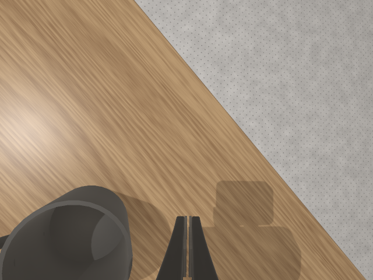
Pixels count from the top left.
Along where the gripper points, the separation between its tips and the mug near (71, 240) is 5.0 in.
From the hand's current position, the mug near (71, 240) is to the left.
